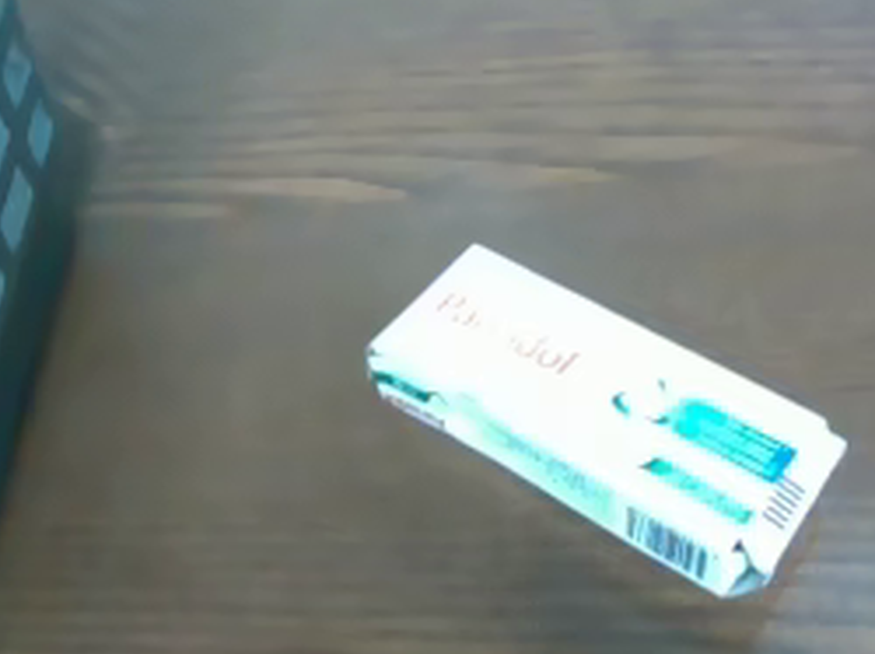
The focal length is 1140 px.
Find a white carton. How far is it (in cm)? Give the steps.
Position in the image: (673, 452)
Edge pixels: (551, 493), (646, 334)
Span in pixels = √((646 - 551)² + (493 - 334)²) = 185 px
Actual span ≈ 5.3 cm
Depth = focal length · actual span / span in pixels = 1140 · 5.3 / 185 = 32.7 cm
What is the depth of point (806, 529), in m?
0.32
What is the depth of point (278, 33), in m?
0.45
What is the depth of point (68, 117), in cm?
43.3
